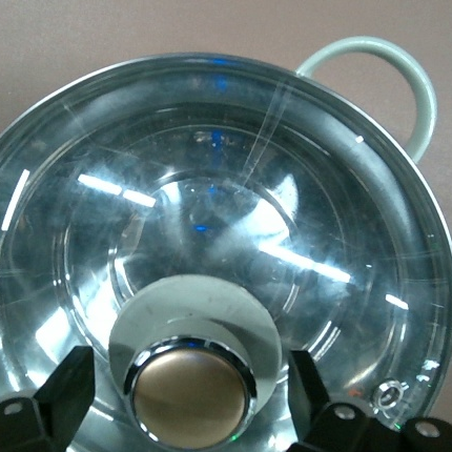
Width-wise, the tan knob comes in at 1.4 inches.
